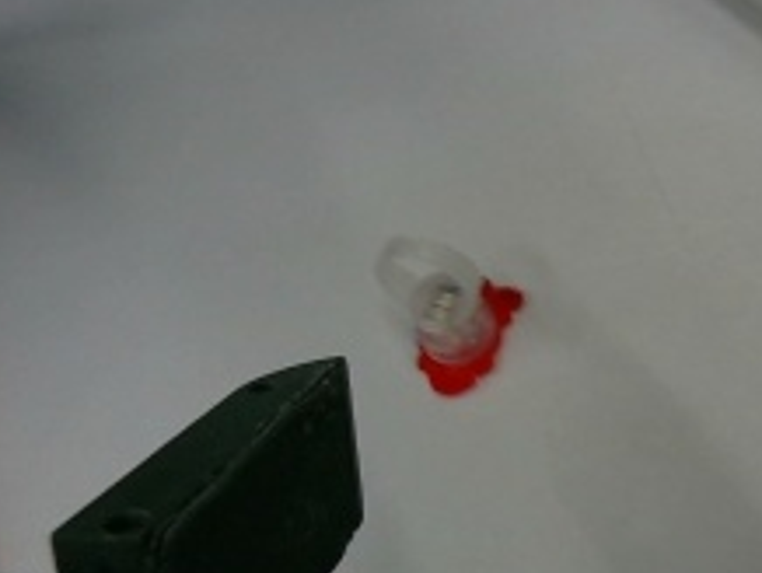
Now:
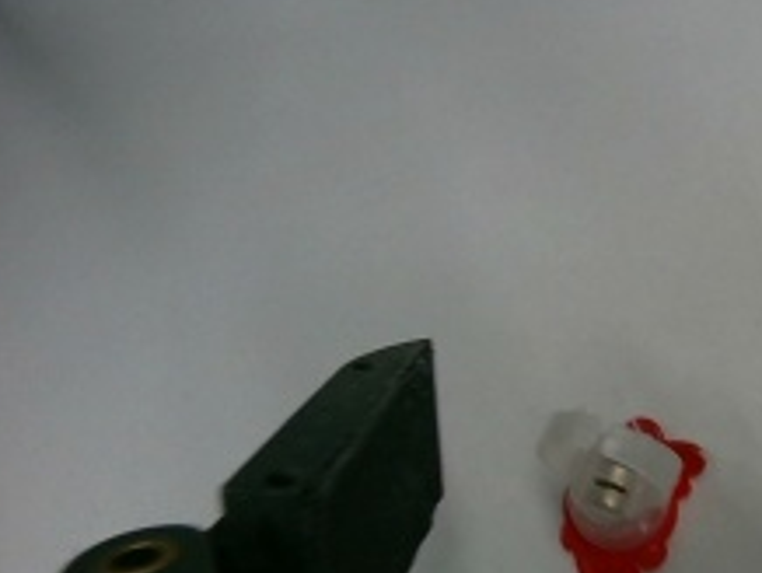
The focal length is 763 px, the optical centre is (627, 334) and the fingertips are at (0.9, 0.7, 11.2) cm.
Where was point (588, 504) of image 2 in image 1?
[425, 320]
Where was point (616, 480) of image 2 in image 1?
[445, 302]
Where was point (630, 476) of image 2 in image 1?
[454, 297]
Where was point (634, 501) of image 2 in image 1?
[457, 313]
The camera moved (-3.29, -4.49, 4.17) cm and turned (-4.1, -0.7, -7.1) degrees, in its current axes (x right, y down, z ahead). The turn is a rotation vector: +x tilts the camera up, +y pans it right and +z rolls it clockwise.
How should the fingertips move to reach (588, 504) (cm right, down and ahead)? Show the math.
Match in image 1: (425, 320)
Lens distortion: small
With the camera's turn undone = (425, 320) rotated by (4.1, 0.7, 7.1) degrees = (441, 241)
Shift in y = 241 − 504 = -263 px
Pixels from centre = 241 − 334 = -93 px
Depth = (focal length × move down − pixels from centre × move ahead) / shift = (763 × (-4.49) − (-93) × 4.17) / (-263) = (-3425.87 − (-387.81)) / (-263) = -3038.06 / (-263) = 11.6 cm
Right of the camera = (x − centre x) × depth / focal length = (588 − 627) × 11.6 / 763 = -0.6 cm
Down from the camera = (y − centre y) × depth / focal length = (504 − 334) × 11.6 / 763 = 2.6 cm
From the fingertips = (right, down, depth) − fingertips = (-0.6, 2.6, 11.6) − (0.9, 0.7, 11.2) = (-1.5, 1.9, 0.4) cm
Between the fingers? no
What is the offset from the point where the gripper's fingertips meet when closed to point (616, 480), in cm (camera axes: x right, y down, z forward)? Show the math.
Match in image 1: (445, 302)
Lens distortion: small
With the camera's turn undone = (445, 302) rotated by (4.1, 0.7, 7.1) degrees = (462, 226)
Shift in y = 226 − 480 = -254 px
Pixels from centre = 226 − 334 = -108 px
Depth = (focal length × move down − pixels from centre × move ahead) / shift = (763 × (-4.49) − (-108) × 4.17) / (-254) = (-3425.87 − (-450.36)) / (-254) = -2975.51 / (-254) = 11.7 cm
Right of the camera = (x − centre x) × depth / focal length = (616 − 627) × 11.7 / 763 = -0.2 cm
Down from the camera = (y − centre y) × depth / focal length = (480 − 334) × 11.7 / 763 = 2.2 cm
From the fingertips = (right, down, depth) − fingertips = (-0.2, 2.2, 11.7) − (0.9, 0.7, 11.2) = (-1.1, 1.5, 0.5) cm
Between the fingers? maybe
